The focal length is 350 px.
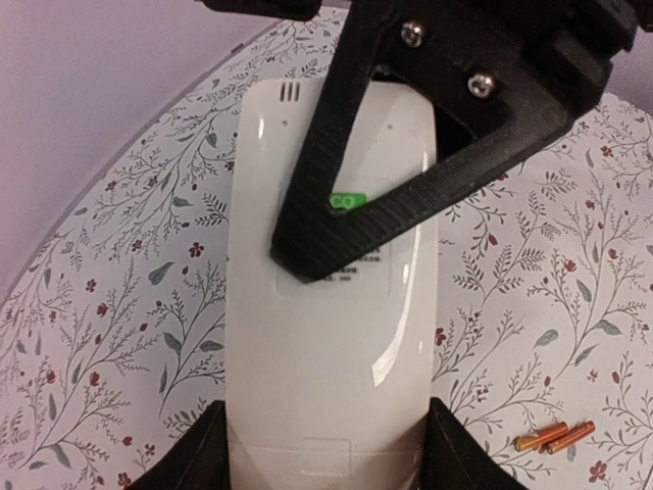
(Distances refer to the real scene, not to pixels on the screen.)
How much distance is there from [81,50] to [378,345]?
50.4 cm

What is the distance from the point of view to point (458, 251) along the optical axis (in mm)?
286

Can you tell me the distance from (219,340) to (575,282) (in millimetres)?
317

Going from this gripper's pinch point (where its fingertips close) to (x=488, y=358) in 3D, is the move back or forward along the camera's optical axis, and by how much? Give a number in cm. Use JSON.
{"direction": "forward", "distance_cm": 14.5}

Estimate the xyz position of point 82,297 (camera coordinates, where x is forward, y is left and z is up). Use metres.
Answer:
(0.326, 0.273, -0.065)

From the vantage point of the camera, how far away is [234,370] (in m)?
0.08

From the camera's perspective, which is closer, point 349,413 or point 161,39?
point 349,413

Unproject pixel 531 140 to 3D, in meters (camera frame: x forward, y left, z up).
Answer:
(0.069, -0.048, 0.023)

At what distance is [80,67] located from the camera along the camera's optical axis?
1.145 feet

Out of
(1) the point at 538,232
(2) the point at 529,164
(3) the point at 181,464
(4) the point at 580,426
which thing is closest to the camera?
(3) the point at 181,464

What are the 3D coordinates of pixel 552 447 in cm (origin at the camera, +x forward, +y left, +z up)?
(18.7, -16.9, -15.3)

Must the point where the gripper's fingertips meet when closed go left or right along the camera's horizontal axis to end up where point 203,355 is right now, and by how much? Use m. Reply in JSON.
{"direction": "left", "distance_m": 0.103}

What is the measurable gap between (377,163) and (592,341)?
274 mm

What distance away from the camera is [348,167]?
8.6 centimetres

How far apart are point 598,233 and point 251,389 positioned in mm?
345

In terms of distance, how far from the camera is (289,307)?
0.08 metres

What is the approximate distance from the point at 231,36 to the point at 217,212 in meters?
0.38

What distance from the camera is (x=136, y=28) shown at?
0.39 metres

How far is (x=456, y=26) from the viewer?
6.9 cm

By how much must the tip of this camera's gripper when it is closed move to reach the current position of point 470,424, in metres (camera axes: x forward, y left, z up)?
(0.124, -0.108, -0.083)

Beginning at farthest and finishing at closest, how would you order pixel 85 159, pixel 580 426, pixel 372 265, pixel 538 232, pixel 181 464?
pixel 85 159 → pixel 538 232 → pixel 580 426 → pixel 372 265 → pixel 181 464

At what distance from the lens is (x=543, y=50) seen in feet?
0.21

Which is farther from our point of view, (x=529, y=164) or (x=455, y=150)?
(x=529, y=164)

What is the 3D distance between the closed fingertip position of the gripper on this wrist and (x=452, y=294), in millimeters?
205

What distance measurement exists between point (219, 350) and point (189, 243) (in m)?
0.12

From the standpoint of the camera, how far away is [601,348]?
0.717 ft

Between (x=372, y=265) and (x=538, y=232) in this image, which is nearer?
(x=372, y=265)
